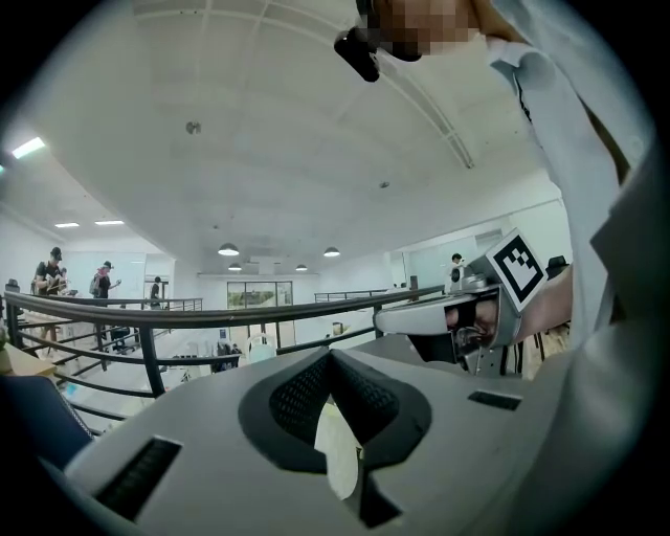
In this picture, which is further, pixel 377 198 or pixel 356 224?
pixel 356 224

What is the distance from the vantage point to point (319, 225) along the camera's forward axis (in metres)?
5.531

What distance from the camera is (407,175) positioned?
130.69 inches

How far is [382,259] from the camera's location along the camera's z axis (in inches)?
217.20

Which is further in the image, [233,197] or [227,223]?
[227,223]

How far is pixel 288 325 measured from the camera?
744.7 centimetres

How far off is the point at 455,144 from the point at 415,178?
1.292 meters

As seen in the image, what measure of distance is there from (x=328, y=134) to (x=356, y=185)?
1631mm

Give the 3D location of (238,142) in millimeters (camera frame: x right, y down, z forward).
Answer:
(-1714, -2204, 2047)

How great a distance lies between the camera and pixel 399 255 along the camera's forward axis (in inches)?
235.50

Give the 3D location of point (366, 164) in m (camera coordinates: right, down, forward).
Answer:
(0.654, -2.248, 3.009)

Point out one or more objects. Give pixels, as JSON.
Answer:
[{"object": "pale vase", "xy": [340, 461]}]

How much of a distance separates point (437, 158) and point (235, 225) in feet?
19.308

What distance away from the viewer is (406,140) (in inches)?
92.06

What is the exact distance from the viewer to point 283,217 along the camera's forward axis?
4.666 meters

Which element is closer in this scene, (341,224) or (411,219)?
(411,219)

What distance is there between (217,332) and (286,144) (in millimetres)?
8034

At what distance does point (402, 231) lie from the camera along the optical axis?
4.561 meters
